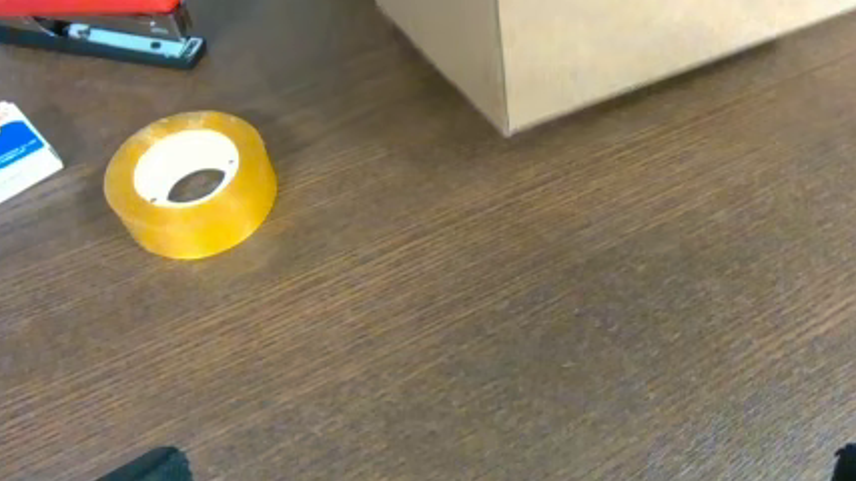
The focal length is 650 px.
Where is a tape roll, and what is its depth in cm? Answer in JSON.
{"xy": [191, 145], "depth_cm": 24.2}
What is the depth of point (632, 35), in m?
0.214
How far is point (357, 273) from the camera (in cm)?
23.3
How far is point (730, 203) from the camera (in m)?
0.261
